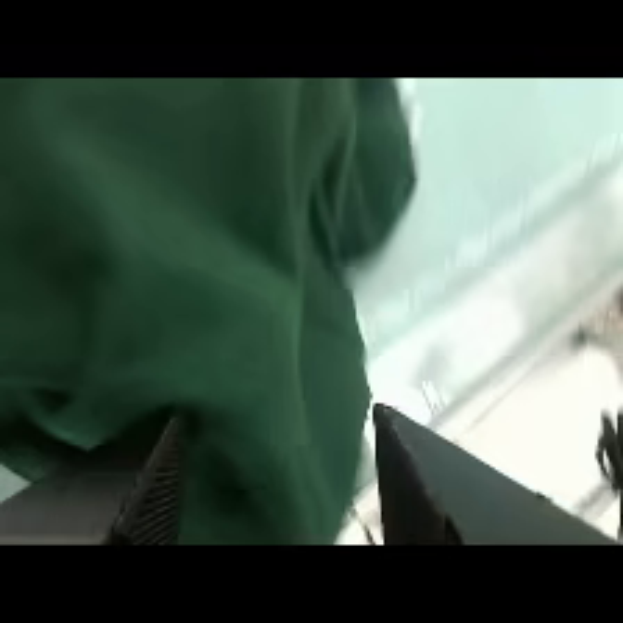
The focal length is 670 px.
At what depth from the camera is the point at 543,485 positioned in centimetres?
43.5

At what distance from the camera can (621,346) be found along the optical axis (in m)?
0.468

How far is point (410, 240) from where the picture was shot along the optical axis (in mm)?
389

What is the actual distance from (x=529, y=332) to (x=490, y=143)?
0.125 meters

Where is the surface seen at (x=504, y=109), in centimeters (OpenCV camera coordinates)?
(13.5, -13.4, 42.2)

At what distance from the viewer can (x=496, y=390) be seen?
420mm

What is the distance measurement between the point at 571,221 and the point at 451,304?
0.121 metres

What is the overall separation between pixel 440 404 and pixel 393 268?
3.53 inches

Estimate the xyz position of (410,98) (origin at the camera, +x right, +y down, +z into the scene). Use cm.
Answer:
(6.9, -12.9, 38.4)

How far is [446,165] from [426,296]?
0.259ft

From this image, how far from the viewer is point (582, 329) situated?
17.93 inches

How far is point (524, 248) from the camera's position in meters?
0.435

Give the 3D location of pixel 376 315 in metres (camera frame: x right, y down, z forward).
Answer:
(0.049, -0.004, 0.380)

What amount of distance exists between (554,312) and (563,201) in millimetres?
76

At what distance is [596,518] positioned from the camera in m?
0.461

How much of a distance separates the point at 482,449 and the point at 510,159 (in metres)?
0.184

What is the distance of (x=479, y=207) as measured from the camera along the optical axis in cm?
41.5

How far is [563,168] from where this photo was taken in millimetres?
452
